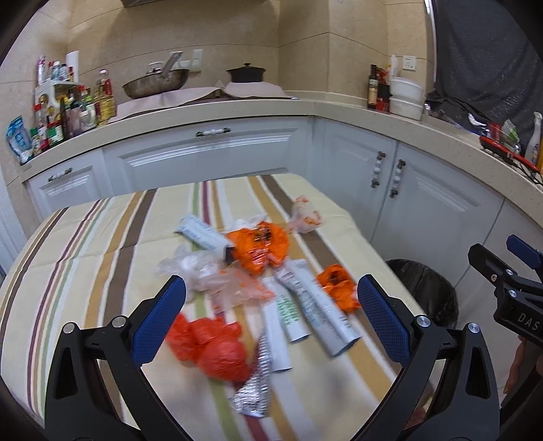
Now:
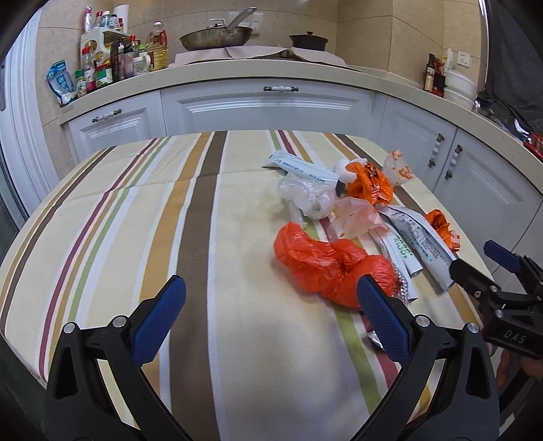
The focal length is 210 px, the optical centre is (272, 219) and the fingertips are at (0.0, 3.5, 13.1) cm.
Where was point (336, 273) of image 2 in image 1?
[190, 351]
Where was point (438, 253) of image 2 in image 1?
[326, 318]
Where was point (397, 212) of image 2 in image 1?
[288, 273]
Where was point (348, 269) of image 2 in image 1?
[201, 347]
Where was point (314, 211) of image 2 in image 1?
[196, 285]
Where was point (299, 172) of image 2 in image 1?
[196, 240]
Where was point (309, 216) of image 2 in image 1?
[193, 289]
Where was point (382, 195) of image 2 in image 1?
[272, 256]
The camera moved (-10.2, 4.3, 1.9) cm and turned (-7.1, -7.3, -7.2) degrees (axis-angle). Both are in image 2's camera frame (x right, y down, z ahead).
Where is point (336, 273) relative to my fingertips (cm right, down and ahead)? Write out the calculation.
Match in image 1: (190, 351)
Lens distortion: too large to triangulate
Depth by eye ≈ 13.6 cm
Right of the camera ≈ 4.4 cm
Down from the camera ≈ 3.8 cm
Offset = (right, down, depth) - fingertips = (4.4, 3.8, 13.6) - (0.0, 3.5, 13.1) = (4.4, 0.3, 0.5) cm
Between the fingers? maybe
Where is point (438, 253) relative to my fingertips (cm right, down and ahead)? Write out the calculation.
Match in image 1: (326, 318)
Lens distortion: too large to triangulate
Depth by eye ≈ 15.3 cm
Right of the camera ≈ 16.0 cm
Down from the camera ≈ 3.3 cm
Offset = (right, down, depth) - fingertips = (16.0, 3.3, 15.3) - (0.0, 3.5, 13.1) = (16.0, -0.2, 2.2) cm
Between the fingers? no
